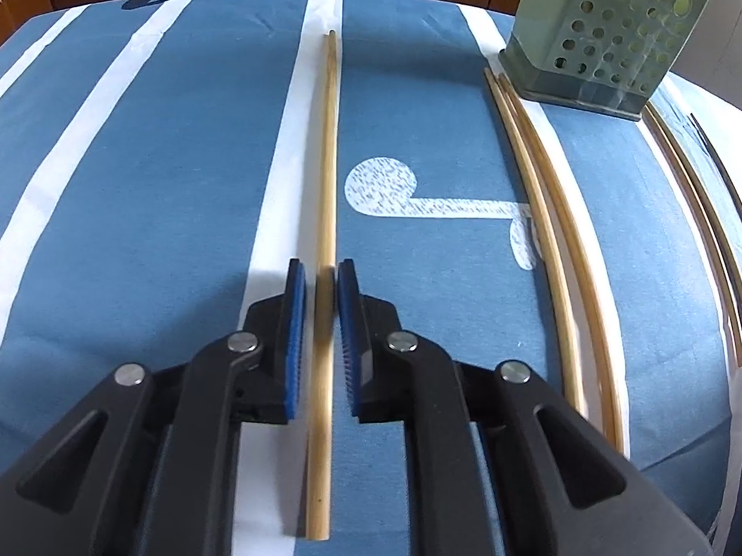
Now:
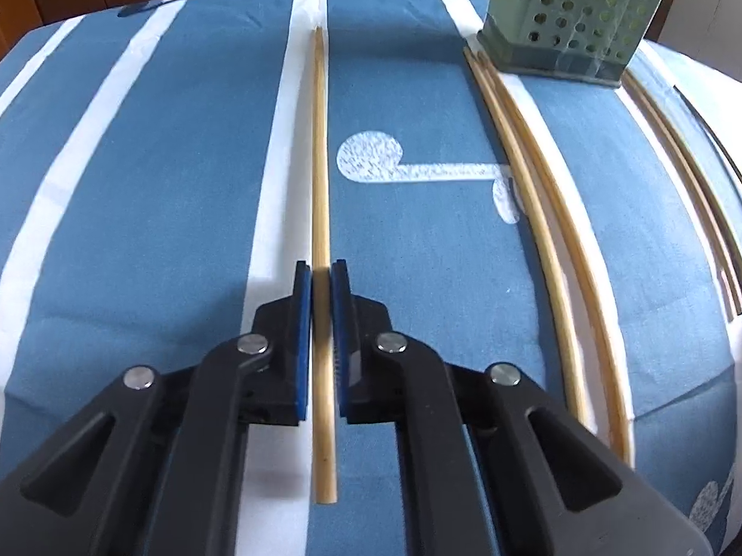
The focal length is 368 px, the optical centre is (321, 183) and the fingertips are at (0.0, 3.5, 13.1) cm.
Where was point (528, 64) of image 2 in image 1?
[551, 91]
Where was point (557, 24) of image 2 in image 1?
[585, 52]
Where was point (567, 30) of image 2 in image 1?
[594, 59]
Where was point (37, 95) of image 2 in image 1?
[33, 86]
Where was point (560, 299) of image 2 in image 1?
[570, 350]
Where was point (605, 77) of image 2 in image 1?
[627, 109]
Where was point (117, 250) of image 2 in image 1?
[104, 269]
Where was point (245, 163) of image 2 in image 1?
[246, 182]
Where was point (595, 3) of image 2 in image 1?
[626, 32]
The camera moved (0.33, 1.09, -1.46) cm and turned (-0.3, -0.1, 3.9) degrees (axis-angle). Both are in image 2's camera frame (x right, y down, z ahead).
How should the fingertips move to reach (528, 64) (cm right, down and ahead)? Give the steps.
In image 1: (551, 91)
Lens distortion: too large to triangulate
Estimated depth: about 21.8 cm
Right of the camera: about 14.5 cm
Down from the camera: about -8.3 cm
From the fingertips = (right, down, depth) - fingertips = (14.5, -8.3, 21.8) - (0.0, 3.5, 13.1) = (14.5, -11.8, 8.7) cm
Would the fingertips close on that exact spot? no
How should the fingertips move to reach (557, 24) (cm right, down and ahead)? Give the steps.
In image 1: (585, 52)
Lens distortion: too large to triangulate
Estimated depth: about 19.1 cm
Right of the camera: about 15.7 cm
Down from the camera: about -10.6 cm
From the fingertips = (right, down, depth) - fingertips = (15.7, -10.6, 19.1) - (0.0, 3.5, 13.1) = (15.7, -14.1, 6.0) cm
Would the fingertips close on that exact spot? no
